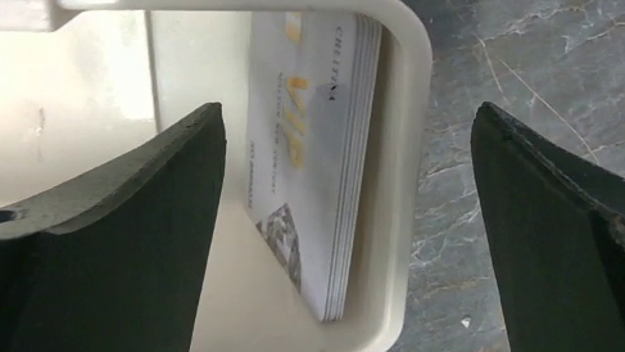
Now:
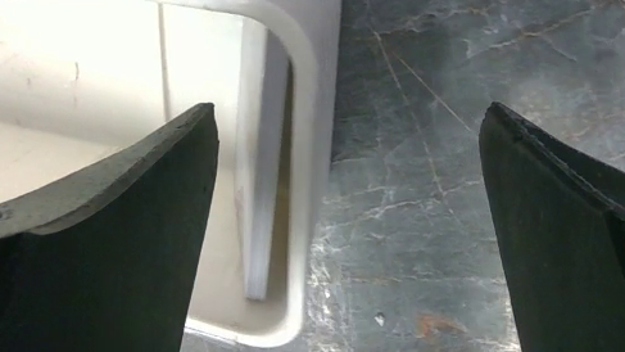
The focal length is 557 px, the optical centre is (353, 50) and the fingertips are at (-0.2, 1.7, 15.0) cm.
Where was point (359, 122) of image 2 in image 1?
[459, 130]
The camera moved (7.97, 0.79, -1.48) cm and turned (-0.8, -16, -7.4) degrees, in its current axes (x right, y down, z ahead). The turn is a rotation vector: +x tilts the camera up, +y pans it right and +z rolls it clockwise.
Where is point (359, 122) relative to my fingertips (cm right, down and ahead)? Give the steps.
In image 1: (459, 130)
Lens distortion: small
Corrected for the turn = (459, 130) rotated by (0.8, 16, 7.4) degrees = (621, 154)
Disparity in x = 621 - 359 = 262 px
Pixels from centre = 621 - 353 = 268 px
Depth = (focal length * move right - pixels from centre * move ahead) / disparity = (557 * 7.97 - 268 * (-1.48)) / 262 = (4439.29 - (-396.64)) / 262 = 4835.93 / 262 = 18.5 cm
Right of the camera = (x - centre x) * depth / focal length = (359 - 353) * 18.5 / 557 = 0.2 cm
Down from the camera = (y - centre y) * depth / focal length = (122 - 50) * 18.5 / 557 = 2.4 cm
From the fingertips = (right, down, depth) - fingertips = (0.2, 2.4, 18.5) - (-0.2, 1.7, 15.0) = (0.4, 0.7, 3.5) cm
Between the fingers? no
